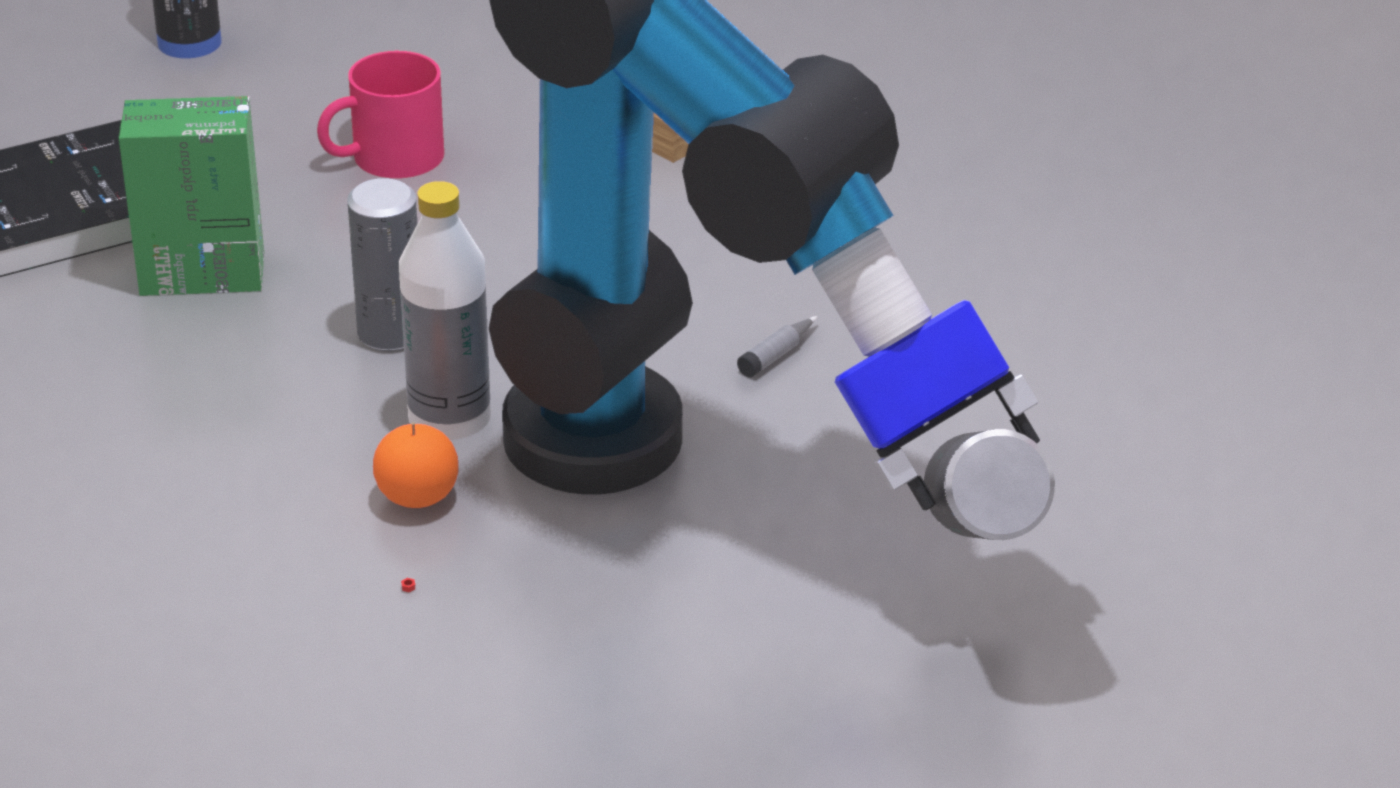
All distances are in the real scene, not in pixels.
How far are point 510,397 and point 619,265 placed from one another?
0.18 meters

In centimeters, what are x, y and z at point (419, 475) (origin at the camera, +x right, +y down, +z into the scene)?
(-20.4, 5.9, 203.0)

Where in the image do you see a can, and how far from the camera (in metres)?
(379, 257), 2.167 metres

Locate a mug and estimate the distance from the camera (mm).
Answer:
(391,115), 2393 mm

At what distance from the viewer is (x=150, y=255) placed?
7.412 feet

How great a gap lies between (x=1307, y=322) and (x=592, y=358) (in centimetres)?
63.4

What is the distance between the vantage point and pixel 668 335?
6.793ft

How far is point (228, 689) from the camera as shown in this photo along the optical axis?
1.91 m

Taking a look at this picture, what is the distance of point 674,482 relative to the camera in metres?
2.10

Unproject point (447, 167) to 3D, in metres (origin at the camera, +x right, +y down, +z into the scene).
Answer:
(-0.221, -0.198, 2.446)

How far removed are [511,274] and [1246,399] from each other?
606mm

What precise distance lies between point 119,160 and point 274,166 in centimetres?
13.4

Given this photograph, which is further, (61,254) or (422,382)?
(61,254)

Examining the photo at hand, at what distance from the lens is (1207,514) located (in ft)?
6.80

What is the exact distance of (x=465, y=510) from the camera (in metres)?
2.07

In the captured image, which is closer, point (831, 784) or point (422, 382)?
point (831, 784)

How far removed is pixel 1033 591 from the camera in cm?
200.0

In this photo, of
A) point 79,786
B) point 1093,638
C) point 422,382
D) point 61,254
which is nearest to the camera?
point 79,786

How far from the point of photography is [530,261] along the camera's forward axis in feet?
7.64
